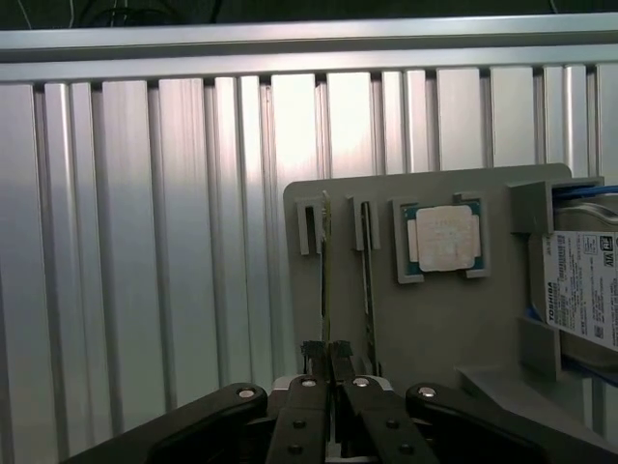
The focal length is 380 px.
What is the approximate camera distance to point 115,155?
270mm

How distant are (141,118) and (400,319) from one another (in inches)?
9.12

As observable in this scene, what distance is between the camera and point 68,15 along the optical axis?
1127 millimetres

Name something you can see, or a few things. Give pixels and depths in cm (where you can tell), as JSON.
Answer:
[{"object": "processor", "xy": [441, 240], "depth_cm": 25.3}, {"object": "drive", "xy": [583, 289], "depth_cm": 20.9}, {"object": "ram", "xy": [326, 281]}]

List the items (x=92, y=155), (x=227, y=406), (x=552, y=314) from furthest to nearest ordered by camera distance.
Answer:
(x=92, y=155) > (x=552, y=314) > (x=227, y=406)

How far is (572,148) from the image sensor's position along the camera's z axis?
0.28 metres

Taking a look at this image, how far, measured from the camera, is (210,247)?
27.2cm

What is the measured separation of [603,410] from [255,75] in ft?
1.17

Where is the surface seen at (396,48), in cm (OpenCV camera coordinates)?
(6.3, -13.5, 27.0)

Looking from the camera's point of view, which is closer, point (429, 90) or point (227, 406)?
point (227, 406)

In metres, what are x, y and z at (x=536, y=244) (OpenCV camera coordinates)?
(0.151, 0.005, 0.250)

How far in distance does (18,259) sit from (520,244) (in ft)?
1.17

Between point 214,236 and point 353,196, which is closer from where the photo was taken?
point 353,196

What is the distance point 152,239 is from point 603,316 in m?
0.28

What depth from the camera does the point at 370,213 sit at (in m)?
0.25

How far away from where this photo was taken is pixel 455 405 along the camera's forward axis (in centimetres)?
9.4

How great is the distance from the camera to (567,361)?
0.23 m

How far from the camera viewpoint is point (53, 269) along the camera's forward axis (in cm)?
27.0
